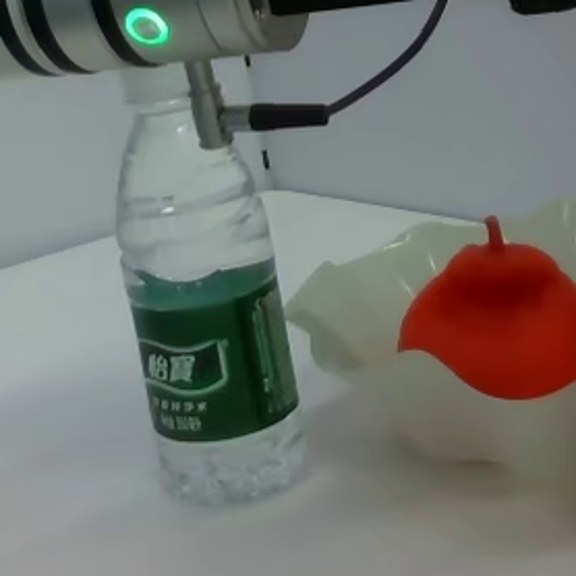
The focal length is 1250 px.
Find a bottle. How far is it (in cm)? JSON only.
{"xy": [193, 224], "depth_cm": 47.1}
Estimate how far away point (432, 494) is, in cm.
46.6
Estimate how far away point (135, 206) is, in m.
0.477
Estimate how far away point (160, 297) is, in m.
0.474
